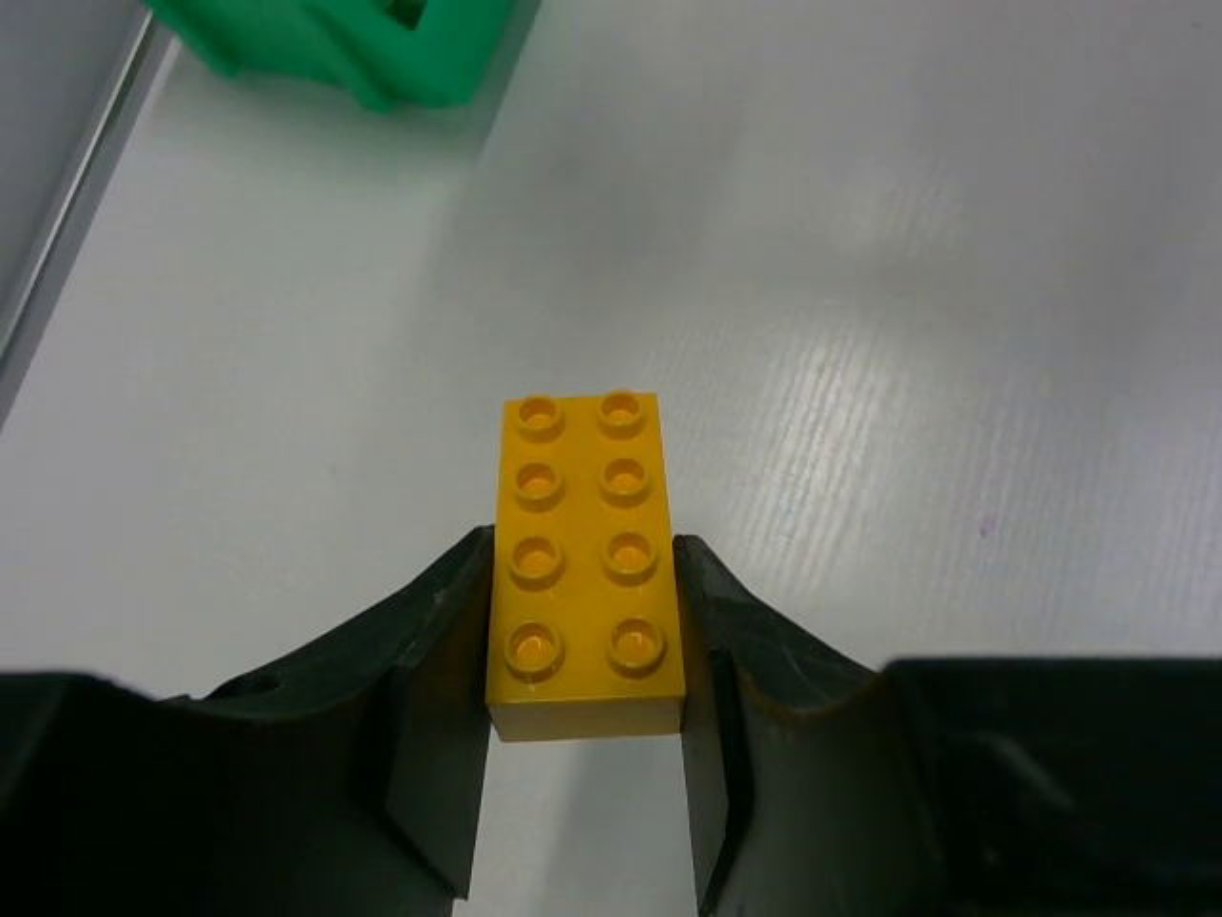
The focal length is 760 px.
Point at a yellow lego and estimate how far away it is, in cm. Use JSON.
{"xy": [583, 631], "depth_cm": 12.9}
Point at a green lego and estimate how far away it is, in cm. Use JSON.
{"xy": [422, 52], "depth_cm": 30.9}
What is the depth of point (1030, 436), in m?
0.253
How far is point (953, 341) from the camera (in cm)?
26.6
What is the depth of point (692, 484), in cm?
27.9
